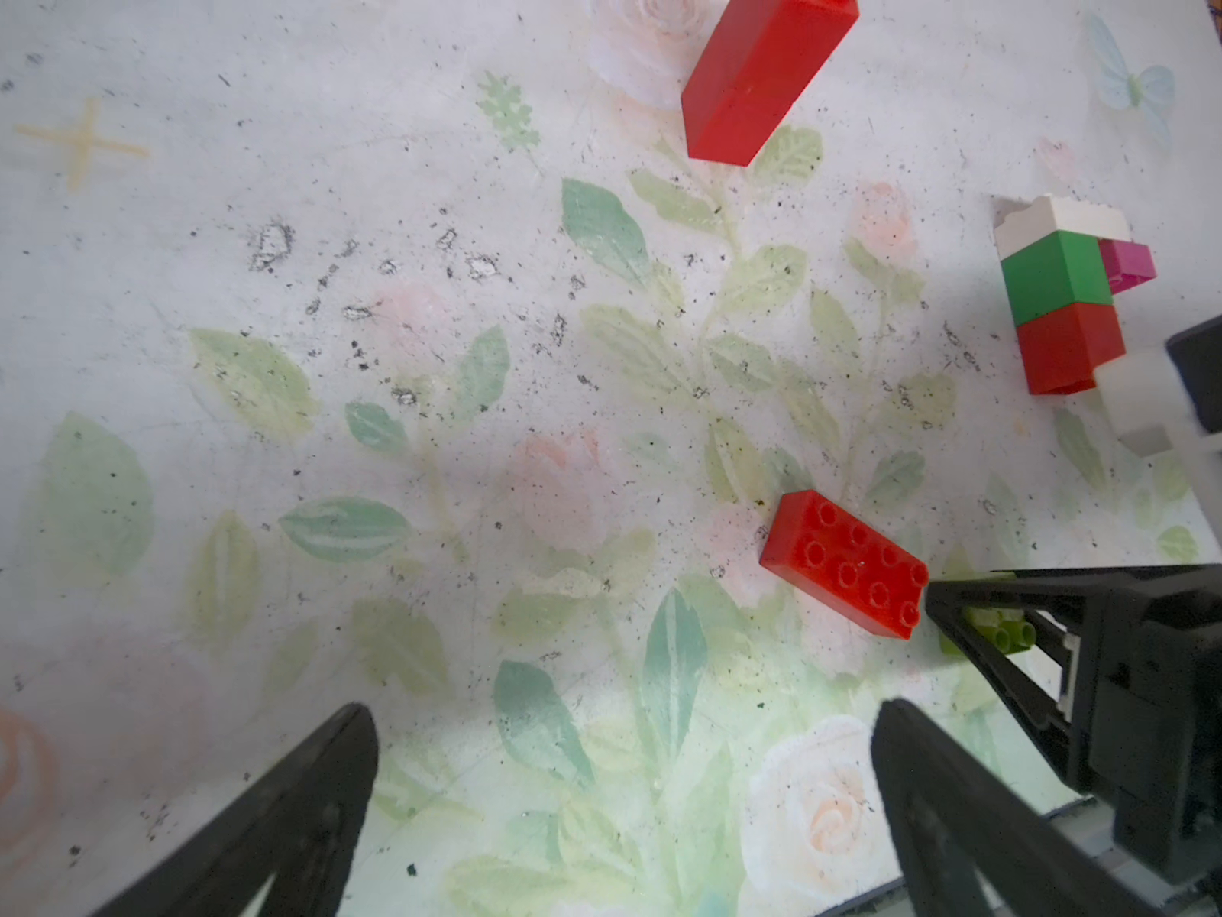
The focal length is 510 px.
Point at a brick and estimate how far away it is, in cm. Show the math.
Pixel: (1052, 272)
Endpoints: (1046, 236), (1062, 306)
Size in the image = sqrt((1062 - 1046)**2 + (306 - 236)**2) = 72 px
Actual size ~ 3.8 cm
Distance = focal length * actual size / size in the image = 510 * 3.8 / 72 = 26.9 cm
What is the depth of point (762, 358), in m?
0.234
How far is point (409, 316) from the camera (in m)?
0.187
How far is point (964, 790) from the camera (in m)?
0.075
